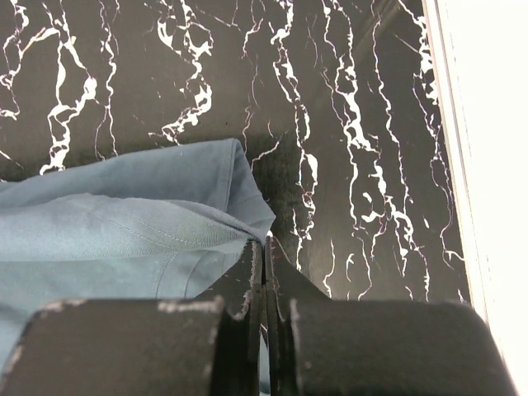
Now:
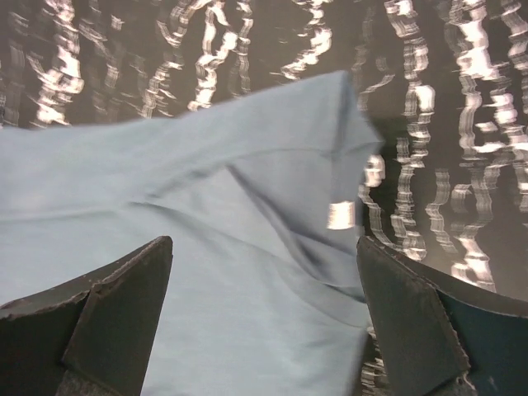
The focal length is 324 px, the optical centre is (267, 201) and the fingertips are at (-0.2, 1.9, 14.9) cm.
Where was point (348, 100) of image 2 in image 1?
[242, 170]
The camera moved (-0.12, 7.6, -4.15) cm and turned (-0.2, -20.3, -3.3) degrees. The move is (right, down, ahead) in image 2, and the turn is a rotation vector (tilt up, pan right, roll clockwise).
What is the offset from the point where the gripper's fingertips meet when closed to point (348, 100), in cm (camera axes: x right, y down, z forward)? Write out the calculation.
Same point in image 1: (242, 170)
Lens distortion: small
Without the rotation = (242, 170) rotated by (0.2, 20.3, 3.3) degrees = (361, 170)
Disparity in y = 170 - 100 = 70 px
Pixels from centre = 170 - 201 = -31 px
Depth = (focal length * move down - pixels from centre * move ahead) / disparity = (324 * 7.6 - (-31) * (-4.15)) / 70 = (2462.4 - 128.65) / 70 = 2333.75 / 70 = 33.3 cm
Right of the camera = (x - centre x) * depth / focal length = (348 - 267) * 33.3 / 324 = 8.3 cm
Down from the camera = (y - centre y) * depth / focal length = (100 - 201) * 33.3 / 324 = -10.4 cm
From the fingertips = (right, down, depth) - fingertips = (8.3, -10.4, 33.3) - (-0.2, 1.9, 14.9) = (8.5, -12.3, 18.4) cm
Between the fingers? no
